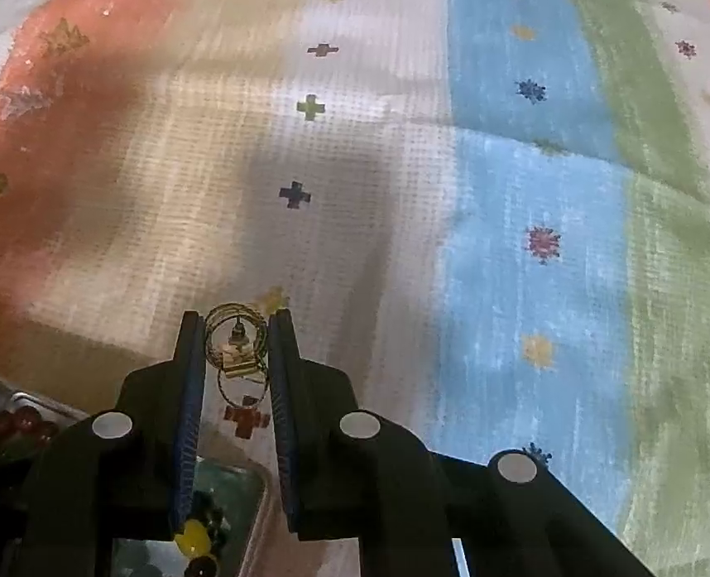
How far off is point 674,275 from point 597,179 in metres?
0.080

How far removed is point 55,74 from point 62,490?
0.327 meters

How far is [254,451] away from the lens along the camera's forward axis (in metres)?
0.221

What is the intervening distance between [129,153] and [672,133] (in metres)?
0.384

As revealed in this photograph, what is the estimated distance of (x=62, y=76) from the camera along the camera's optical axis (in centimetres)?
28.3

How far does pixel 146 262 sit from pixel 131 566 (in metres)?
0.153

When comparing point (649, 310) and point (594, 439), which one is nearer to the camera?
point (594, 439)

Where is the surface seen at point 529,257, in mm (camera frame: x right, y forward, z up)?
(96, 268, 14)

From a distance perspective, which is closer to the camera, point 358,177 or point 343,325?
point 343,325

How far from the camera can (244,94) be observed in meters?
0.288

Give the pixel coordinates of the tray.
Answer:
(247, 562)

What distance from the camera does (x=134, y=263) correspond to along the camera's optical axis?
0.246 m

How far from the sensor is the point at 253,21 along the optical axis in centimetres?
31.6

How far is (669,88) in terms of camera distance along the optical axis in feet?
1.121

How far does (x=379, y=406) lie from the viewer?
229mm

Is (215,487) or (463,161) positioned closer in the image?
(215,487)

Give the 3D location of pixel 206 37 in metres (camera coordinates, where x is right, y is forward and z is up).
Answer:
(-0.098, 0.307, 0.171)

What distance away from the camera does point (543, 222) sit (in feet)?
0.903
